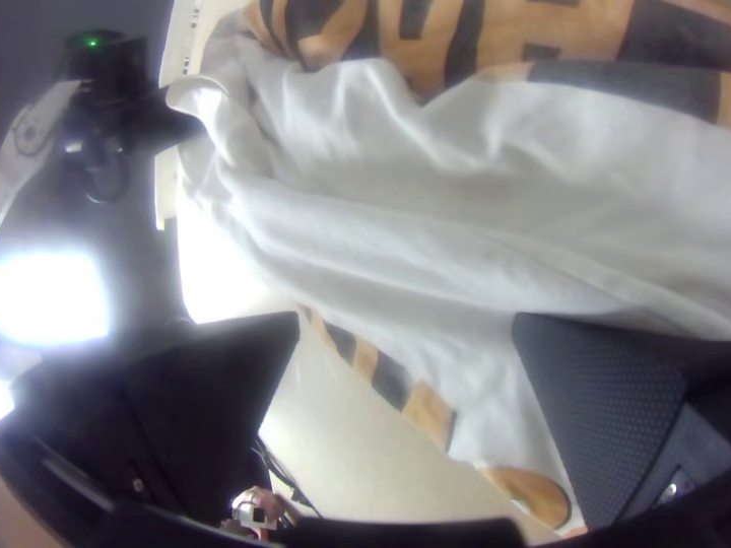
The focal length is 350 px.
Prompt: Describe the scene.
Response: A rumpled white cloth with orange and black printed markings lies across a pale surface, between two dark gripper fingers. Other dark equipment with a small green light is at the upper left, and a bright light glows on the left side. Part of a hand is visible near the bottom.

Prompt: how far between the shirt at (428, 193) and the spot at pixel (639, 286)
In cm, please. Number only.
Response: 6.3

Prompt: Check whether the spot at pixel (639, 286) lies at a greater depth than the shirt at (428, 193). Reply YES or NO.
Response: NO.

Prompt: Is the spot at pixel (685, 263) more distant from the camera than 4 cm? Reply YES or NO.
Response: YES.

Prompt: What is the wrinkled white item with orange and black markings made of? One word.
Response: Fabric

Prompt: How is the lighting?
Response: It is uneven, with a bright overexposed patch on the left and dark areas around it.

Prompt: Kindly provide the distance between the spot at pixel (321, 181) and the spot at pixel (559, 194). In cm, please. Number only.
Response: 8.0

